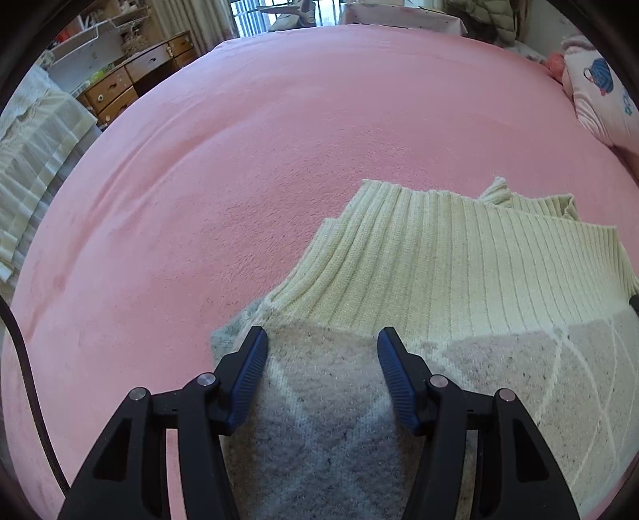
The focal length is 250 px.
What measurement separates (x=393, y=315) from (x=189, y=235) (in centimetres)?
14.1

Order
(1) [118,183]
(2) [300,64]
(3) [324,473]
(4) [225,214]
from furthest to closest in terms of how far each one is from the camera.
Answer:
(2) [300,64] > (1) [118,183] > (4) [225,214] > (3) [324,473]

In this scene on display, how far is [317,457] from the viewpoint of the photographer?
8.1cm

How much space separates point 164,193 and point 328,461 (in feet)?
0.750

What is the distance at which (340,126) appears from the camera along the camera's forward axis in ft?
0.641

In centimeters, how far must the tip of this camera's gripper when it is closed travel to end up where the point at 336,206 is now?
8.0

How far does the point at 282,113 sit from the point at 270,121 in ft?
0.063

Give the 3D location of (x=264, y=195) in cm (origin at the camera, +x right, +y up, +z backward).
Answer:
(-3.7, 5.3, -16.3)

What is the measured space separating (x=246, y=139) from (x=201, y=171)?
2.08 inches

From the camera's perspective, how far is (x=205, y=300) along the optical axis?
131 mm

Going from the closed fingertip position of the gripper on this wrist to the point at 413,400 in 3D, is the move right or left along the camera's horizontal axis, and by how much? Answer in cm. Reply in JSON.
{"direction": "right", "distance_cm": 3.1}

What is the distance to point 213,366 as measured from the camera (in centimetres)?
11.2

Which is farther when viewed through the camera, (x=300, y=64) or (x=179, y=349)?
(x=300, y=64)

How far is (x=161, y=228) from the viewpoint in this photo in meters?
0.161

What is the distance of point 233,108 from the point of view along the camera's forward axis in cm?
24.1

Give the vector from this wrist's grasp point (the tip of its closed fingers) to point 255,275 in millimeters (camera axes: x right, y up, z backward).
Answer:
(-35, 33, -4)

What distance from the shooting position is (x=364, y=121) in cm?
19.8

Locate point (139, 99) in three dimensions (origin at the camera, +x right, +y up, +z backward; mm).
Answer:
(-453, 439, -382)

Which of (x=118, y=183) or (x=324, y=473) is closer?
(x=324, y=473)

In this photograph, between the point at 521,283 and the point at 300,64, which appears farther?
the point at 300,64

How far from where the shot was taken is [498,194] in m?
0.139

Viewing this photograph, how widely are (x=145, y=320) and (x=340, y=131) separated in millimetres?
212

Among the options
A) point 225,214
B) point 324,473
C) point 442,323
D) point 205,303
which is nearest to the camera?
point 324,473

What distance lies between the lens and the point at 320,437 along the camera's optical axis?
3.38 inches

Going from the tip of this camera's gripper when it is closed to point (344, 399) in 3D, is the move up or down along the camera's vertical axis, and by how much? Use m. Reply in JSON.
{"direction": "down", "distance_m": 0.019}

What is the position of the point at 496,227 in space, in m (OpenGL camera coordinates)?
(0.117, 0.030, -0.128)

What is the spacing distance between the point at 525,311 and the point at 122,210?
33.0 centimetres
